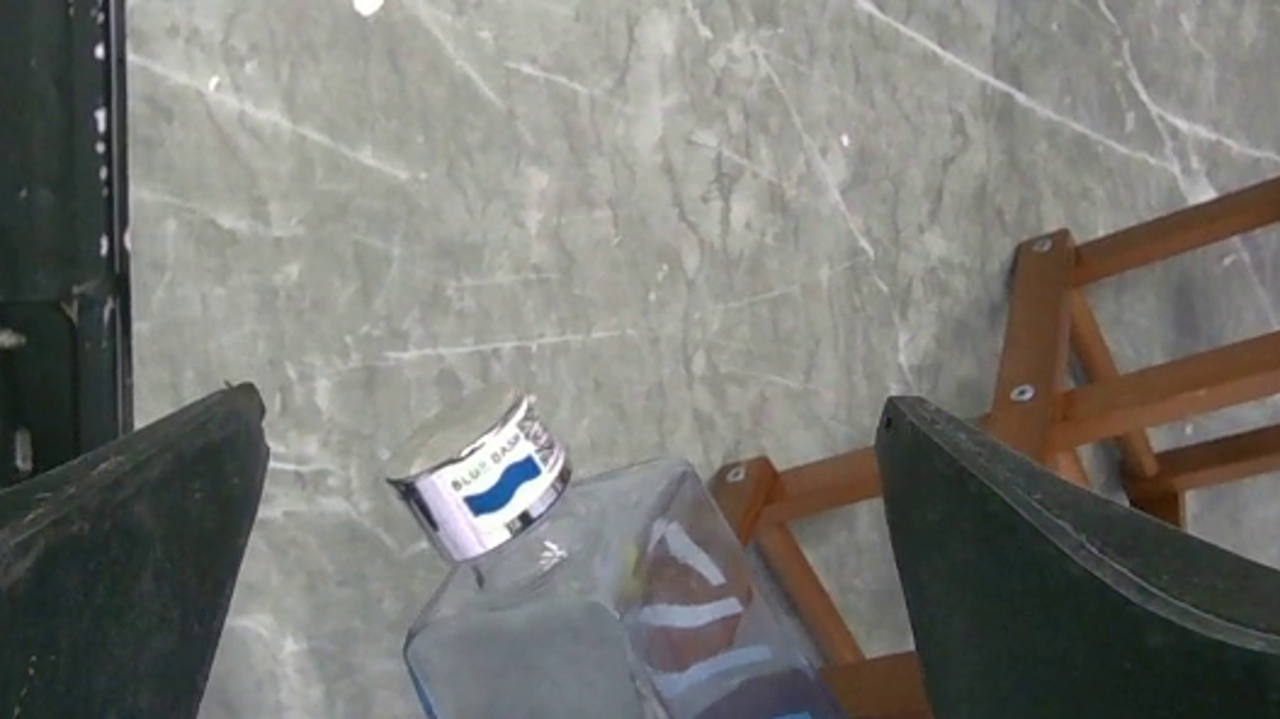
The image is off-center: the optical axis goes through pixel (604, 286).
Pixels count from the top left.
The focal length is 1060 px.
- so where's the bottle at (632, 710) relative to the camera? x, y, z please, in cm, axes x right, y down, z forward.
= (0.6, 8.5, 21.1)
